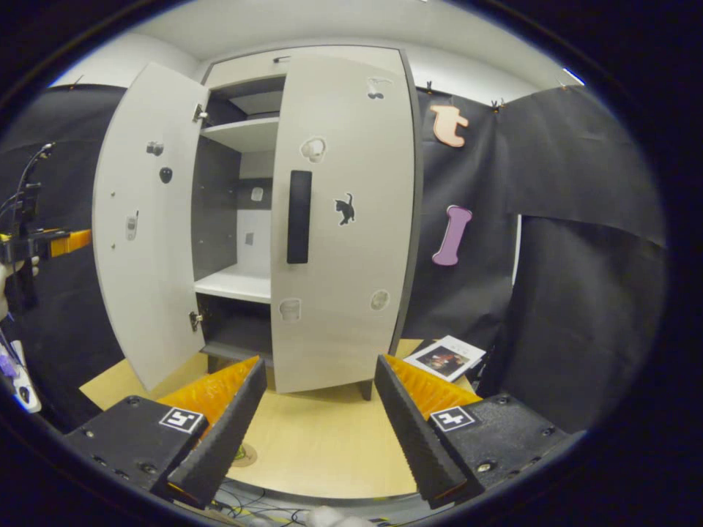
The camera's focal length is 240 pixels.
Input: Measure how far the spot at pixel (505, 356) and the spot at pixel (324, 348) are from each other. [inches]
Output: 37.2 inches
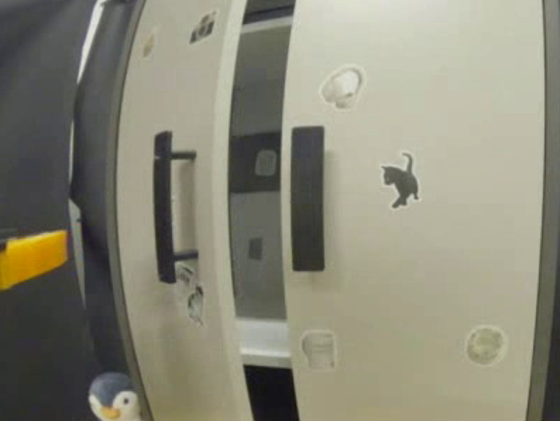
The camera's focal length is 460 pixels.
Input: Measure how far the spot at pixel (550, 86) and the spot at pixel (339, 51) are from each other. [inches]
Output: 8.1 inches
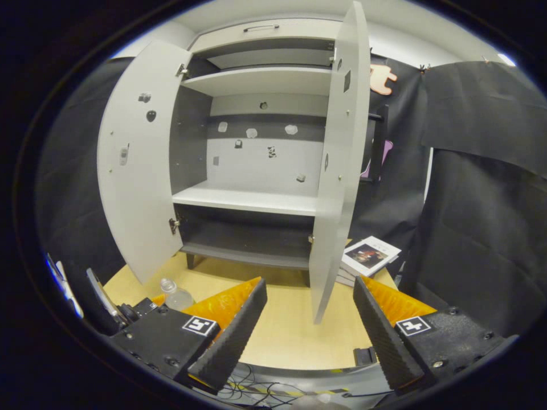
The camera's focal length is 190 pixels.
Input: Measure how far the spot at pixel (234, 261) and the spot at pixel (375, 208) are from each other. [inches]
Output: 32.9 inches
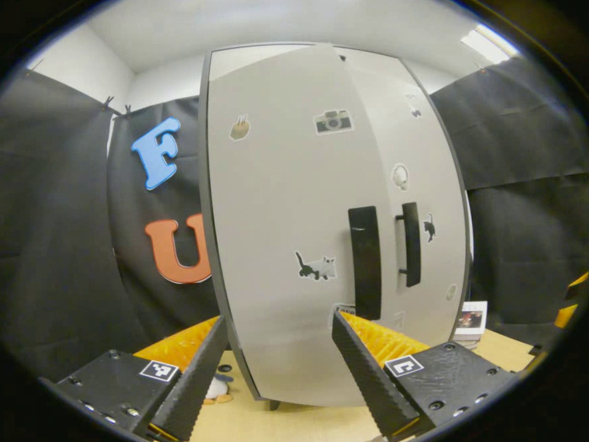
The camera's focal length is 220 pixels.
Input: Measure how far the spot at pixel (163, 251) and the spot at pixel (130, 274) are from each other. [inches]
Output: 8.3 inches
